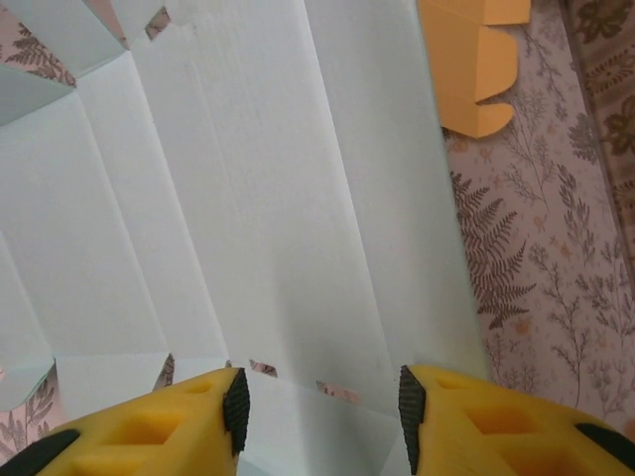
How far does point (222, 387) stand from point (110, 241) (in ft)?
0.480

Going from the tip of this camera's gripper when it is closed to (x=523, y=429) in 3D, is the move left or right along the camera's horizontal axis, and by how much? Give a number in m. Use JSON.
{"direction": "right", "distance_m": 0.034}

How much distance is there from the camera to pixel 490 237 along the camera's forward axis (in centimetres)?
37.2

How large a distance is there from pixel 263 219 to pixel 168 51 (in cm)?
7.3

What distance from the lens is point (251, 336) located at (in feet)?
0.531

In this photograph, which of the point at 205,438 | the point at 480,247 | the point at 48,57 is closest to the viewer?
the point at 205,438

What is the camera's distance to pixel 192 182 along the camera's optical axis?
0.512 feet

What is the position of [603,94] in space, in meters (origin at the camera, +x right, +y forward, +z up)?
(0.332, 0.449, 0.168)

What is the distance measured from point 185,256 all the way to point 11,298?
0.489 feet

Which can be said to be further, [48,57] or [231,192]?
[48,57]

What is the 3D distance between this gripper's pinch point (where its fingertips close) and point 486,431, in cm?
3.7

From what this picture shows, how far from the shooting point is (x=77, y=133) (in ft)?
0.593

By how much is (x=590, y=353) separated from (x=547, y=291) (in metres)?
0.077

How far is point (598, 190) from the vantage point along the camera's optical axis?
0.418 meters

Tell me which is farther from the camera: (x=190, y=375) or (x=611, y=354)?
(x=611, y=354)

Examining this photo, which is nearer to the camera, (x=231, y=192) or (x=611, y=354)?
(x=231, y=192)

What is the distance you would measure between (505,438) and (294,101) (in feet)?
0.303

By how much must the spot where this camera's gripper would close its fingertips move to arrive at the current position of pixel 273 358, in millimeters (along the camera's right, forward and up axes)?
(-20, 61, -13)

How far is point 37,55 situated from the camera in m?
0.292

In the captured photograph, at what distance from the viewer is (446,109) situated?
14.62 inches

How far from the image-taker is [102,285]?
20.4 centimetres

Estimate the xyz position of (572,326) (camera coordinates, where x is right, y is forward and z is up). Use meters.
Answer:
(0.250, 0.379, -0.088)

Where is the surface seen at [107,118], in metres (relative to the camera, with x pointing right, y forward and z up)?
(-0.096, 0.174, 0.054)

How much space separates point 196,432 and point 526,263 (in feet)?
1.266

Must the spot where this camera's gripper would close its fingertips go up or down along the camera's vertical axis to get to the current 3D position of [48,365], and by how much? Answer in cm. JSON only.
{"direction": "down", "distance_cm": 4.7}

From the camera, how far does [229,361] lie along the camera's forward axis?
0.185 metres

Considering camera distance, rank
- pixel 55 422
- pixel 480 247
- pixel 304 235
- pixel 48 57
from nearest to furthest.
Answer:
pixel 304 235 → pixel 55 422 → pixel 48 57 → pixel 480 247
